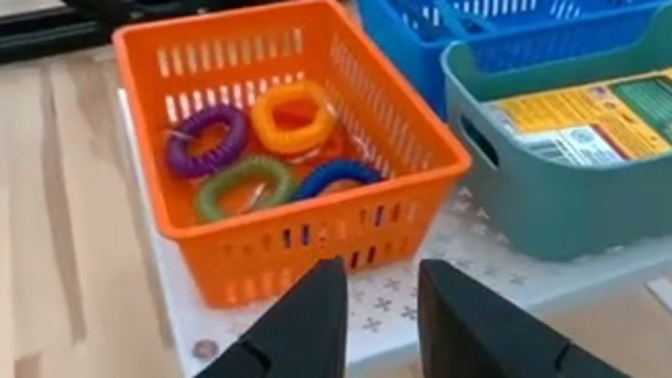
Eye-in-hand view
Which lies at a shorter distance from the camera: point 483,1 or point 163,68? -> Point 163,68 is nearer the lens.
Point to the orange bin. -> 319,235
